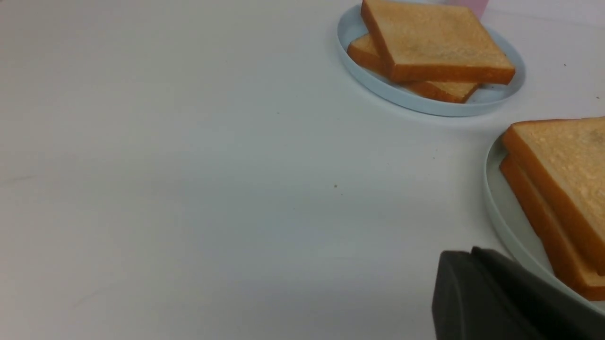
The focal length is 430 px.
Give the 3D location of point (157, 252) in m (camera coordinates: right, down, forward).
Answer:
(-0.083, 0.043, 0.240)

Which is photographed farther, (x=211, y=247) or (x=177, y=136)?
(x=177, y=136)

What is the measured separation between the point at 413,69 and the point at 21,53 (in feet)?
1.051

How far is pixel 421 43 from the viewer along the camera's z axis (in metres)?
0.380

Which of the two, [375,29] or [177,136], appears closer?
[177,136]

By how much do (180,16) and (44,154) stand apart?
0.681 feet

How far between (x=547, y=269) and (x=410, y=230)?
87 millimetres

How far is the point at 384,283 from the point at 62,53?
31.5 centimetres

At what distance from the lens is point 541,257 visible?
276mm

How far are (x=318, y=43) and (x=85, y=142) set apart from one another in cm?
23.7

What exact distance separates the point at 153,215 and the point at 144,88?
5.06 inches

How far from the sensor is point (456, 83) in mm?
372

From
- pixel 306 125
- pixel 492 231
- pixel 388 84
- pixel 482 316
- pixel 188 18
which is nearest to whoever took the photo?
pixel 482 316

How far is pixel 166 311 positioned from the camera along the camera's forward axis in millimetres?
218

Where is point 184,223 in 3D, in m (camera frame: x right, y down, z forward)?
(-0.072, 0.029, 0.256)

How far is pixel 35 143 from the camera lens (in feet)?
0.928

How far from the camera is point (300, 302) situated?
232 mm

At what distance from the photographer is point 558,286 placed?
25.0 centimetres

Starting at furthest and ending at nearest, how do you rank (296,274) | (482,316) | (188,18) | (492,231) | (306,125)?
1. (188,18)
2. (306,125)
3. (492,231)
4. (296,274)
5. (482,316)

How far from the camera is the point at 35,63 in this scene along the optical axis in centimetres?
34.0

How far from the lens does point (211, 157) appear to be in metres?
0.297

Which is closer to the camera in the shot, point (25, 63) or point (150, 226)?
point (150, 226)

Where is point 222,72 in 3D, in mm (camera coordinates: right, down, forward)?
(-71, -89, 368)
